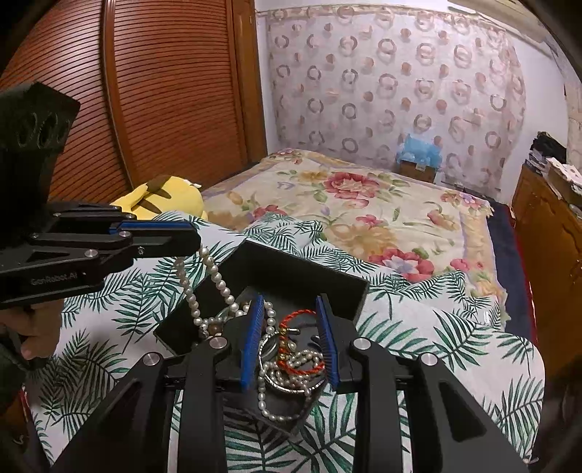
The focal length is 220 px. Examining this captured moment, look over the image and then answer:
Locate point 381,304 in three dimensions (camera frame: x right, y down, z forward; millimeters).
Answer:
(93, 60, 209)

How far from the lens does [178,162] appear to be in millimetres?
894

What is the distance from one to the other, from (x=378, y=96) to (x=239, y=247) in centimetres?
188.2

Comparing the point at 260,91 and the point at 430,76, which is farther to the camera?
the point at 260,91

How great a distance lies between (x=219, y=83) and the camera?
0.900 metres

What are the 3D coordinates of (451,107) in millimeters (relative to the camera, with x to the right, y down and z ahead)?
(1260, -1080, 1150)

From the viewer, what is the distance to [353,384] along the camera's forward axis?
0.063 m

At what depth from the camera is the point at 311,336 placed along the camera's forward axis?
0.627ft

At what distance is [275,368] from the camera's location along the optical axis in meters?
0.163

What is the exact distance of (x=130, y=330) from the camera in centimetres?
20.2

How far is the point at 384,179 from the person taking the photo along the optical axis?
1.061 metres

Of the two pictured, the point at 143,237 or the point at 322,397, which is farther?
the point at 322,397

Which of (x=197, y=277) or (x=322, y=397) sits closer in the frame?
(x=322, y=397)

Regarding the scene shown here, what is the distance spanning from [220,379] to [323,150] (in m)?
2.170

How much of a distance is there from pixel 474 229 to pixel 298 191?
32.91 inches

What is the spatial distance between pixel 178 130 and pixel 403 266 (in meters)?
1.045

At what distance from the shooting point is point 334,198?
3.112 feet

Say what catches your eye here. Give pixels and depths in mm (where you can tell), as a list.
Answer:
- box [291,277]: 205 mm
- yellow plush [164,192]: 626 mm
- palm-leaf blanket [455,328]: 170 mm
- red cord [297,320]
- bed [364,203]: 910 mm
